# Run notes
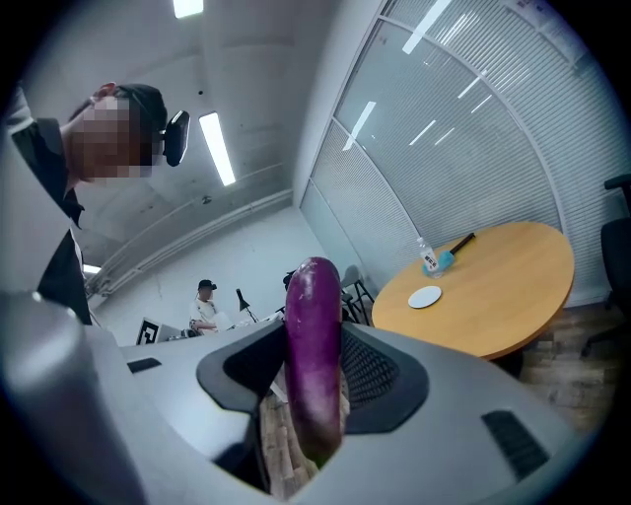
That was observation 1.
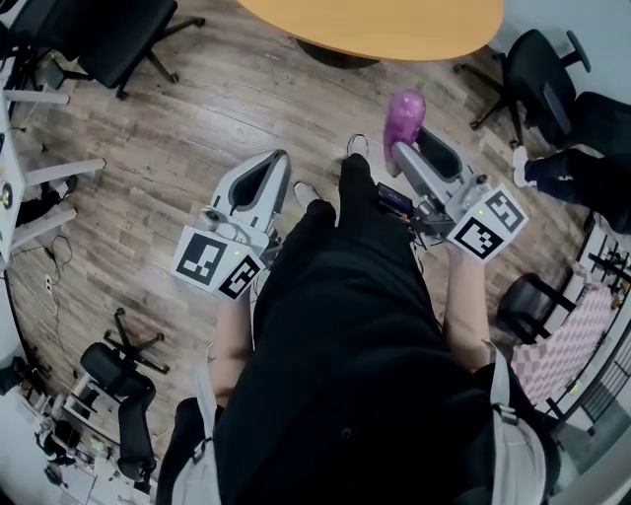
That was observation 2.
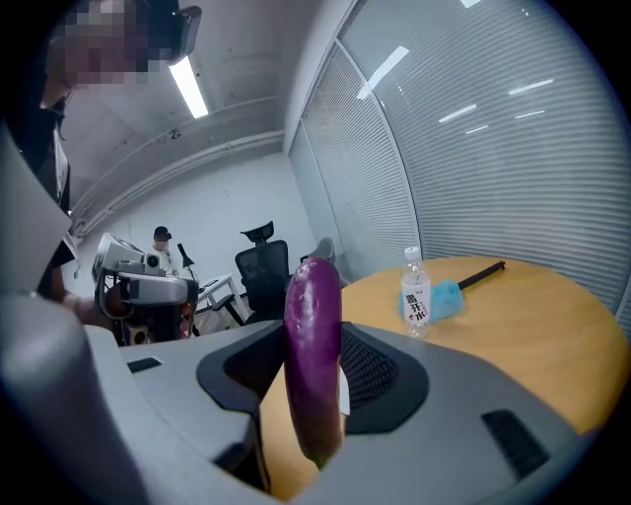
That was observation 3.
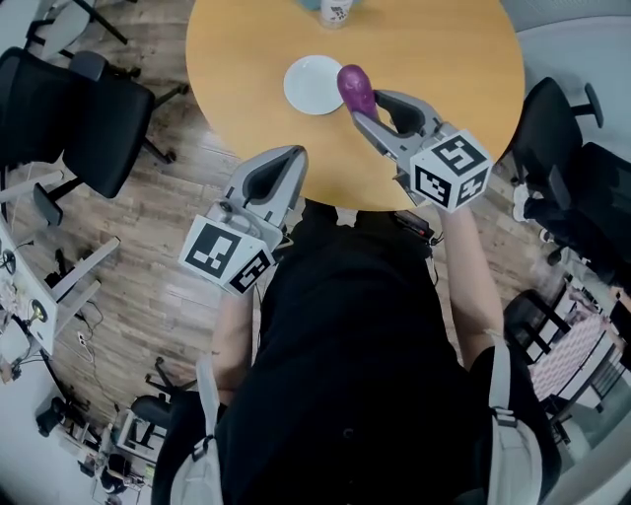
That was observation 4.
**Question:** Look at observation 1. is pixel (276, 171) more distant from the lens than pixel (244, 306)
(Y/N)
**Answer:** Y

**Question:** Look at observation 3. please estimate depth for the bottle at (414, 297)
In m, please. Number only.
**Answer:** 0.28

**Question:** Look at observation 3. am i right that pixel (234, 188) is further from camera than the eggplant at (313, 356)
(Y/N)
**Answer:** Y

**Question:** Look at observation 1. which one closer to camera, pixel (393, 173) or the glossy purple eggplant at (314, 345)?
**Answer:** glossy purple eggplant at (314, 345)

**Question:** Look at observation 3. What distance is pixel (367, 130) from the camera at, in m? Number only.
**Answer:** 0.84

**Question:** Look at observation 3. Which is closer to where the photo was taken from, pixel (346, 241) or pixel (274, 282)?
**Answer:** pixel (274, 282)

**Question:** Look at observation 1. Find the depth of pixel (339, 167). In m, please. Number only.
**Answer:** 1.70

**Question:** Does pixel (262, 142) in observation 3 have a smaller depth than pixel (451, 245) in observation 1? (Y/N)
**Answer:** N

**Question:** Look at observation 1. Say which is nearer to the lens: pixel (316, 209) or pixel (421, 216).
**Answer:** pixel (421, 216)

